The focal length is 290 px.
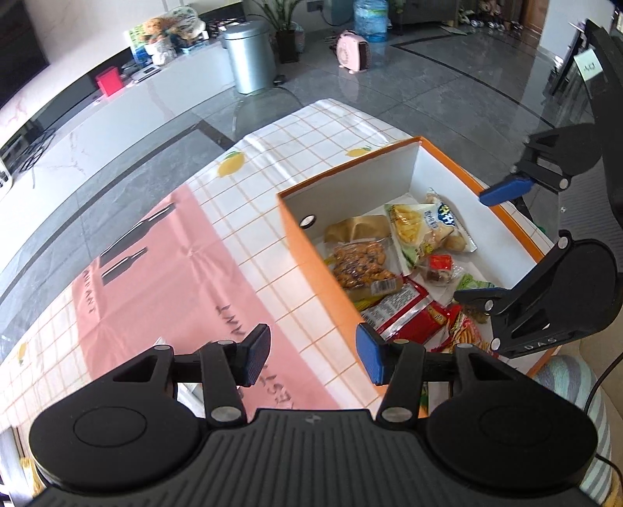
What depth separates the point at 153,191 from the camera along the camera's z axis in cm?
109.4

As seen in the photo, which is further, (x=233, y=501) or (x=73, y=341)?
(x=73, y=341)

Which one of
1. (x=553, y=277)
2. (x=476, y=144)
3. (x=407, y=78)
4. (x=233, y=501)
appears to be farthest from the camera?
(x=407, y=78)

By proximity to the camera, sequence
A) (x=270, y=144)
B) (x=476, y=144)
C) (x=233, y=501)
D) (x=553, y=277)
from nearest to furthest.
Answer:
(x=233, y=501) → (x=553, y=277) → (x=270, y=144) → (x=476, y=144)

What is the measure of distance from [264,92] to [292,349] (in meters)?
1.525

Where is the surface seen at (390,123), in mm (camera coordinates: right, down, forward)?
(361, -627, 1202)

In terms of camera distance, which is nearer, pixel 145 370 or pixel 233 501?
pixel 233 501

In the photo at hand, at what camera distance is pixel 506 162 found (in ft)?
3.467

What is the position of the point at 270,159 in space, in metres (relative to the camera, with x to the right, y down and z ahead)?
(-0.075, -0.181, 0.500)

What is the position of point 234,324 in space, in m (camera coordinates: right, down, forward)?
(-0.098, 0.082, 0.355)

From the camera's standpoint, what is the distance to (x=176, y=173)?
1135 millimetres

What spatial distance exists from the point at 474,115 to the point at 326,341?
1.515 m

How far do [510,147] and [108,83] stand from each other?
83.26 inches

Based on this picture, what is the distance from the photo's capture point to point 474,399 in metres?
0.059

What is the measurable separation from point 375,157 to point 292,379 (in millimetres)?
282

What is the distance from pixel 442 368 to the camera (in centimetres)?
8.8

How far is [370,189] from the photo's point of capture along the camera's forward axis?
0.383 meters

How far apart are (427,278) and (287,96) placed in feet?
4.583

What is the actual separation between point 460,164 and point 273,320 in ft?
3.512

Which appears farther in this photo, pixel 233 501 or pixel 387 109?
pixel 387 109

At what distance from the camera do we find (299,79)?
4.876 feet

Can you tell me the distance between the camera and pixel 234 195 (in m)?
0.462

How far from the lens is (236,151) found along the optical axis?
526 mm
